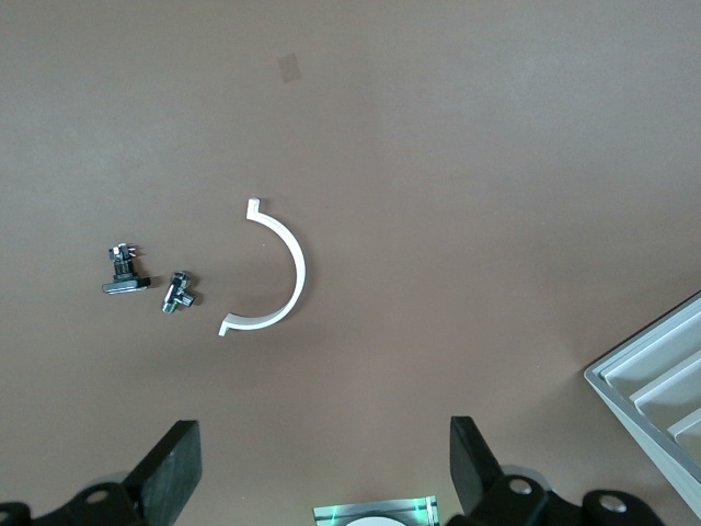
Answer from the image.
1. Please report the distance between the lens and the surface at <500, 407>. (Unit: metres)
0.607 metres
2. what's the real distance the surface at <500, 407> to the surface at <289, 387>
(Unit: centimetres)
30.4 centimetres
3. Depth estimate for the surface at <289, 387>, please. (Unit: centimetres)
61.6 centimetres
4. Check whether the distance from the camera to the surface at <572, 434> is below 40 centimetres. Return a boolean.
false
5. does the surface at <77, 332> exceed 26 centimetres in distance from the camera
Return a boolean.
true
